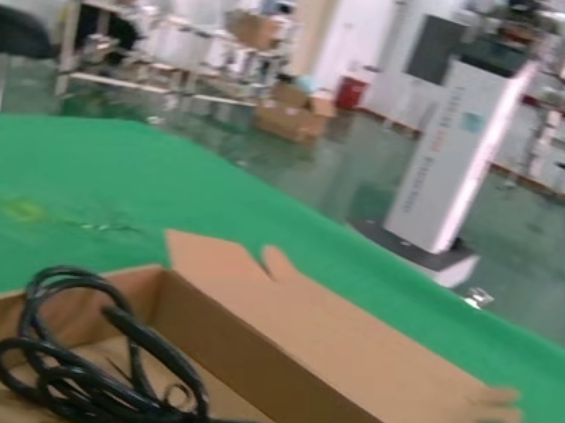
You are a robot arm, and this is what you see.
Determine the distance from the spot at pixel (135, 155) to the spot at pixel (19, 11). Use m. Leave out the unit.
1.65
The spot at pixel (271, 407) or the spot at pixel (102, 19), farther from camera?
spot at pixel (102, 19)
Can you tell if the spot at pixel (135, 155) is closer to the camera than the spot at pixel (376, 97)?
Yes.
What's the distance from my viewpoint to the spot at pixel (479, 71), in m? Leave out the unit.
2.25
Which one is closer to the lens, the spot at pixel (19, 11) or the spot at pixel (356, 348), in this image?
spot at pixel (356, 348)
